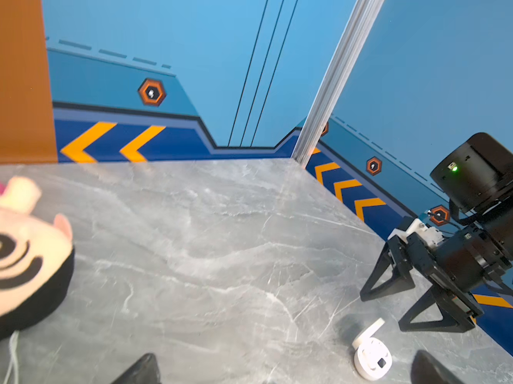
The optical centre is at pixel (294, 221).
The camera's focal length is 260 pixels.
**Question:** In mm, what are the coordinates of the lid in a camera-aligned frame (x right, y up, z backward) whose origin is the gripper's fingertip point?
**Answer:** (111, -99, -261)

